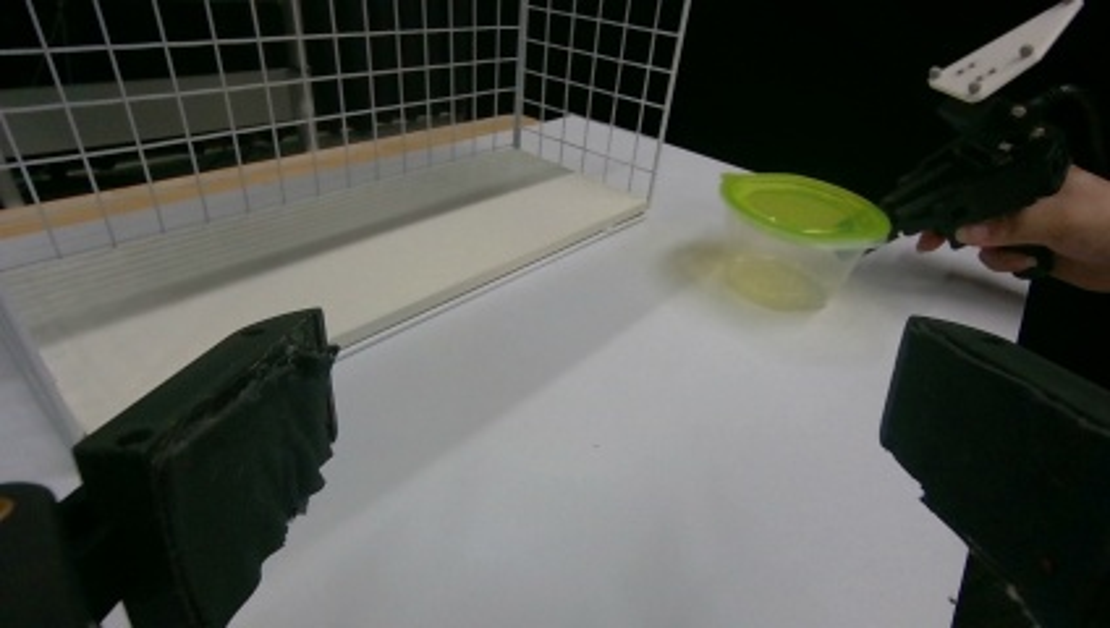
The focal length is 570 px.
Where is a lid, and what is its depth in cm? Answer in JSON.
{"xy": [797, 205], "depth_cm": 40.9}
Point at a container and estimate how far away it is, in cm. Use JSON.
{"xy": [841, 223], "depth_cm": 39.2}
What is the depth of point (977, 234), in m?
0.38
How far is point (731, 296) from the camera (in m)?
0.38
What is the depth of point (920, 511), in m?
0.25
